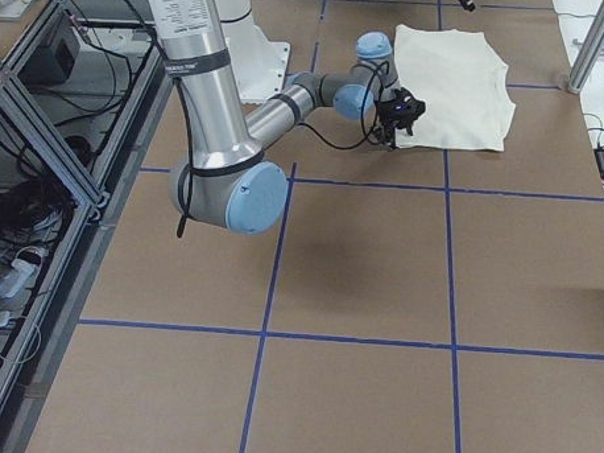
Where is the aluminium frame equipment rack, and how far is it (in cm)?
(40, 153), 182.3 cm
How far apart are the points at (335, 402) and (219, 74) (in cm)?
64.8
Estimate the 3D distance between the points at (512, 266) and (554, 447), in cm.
37.4
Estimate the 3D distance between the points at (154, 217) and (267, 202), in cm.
55.3
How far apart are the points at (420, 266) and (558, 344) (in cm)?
32.9
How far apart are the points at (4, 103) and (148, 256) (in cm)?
93.3
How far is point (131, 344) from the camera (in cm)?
101.3
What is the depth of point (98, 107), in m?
2.435
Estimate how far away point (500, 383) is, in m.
0.970
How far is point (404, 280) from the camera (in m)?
1.097
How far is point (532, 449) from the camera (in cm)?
90.1
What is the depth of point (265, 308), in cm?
105.9
